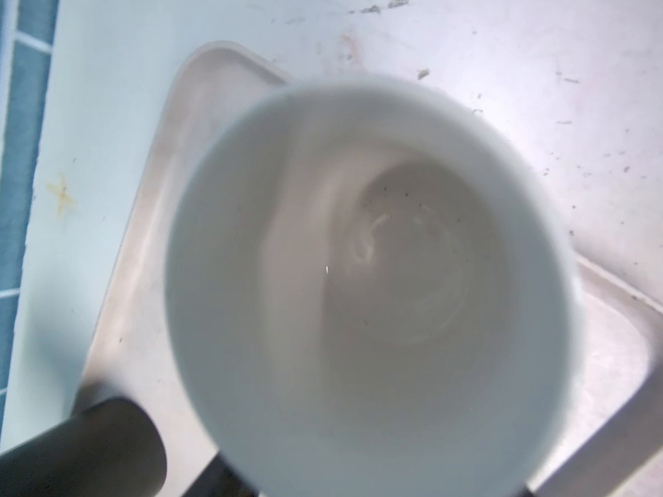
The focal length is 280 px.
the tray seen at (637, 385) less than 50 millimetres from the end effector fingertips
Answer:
No
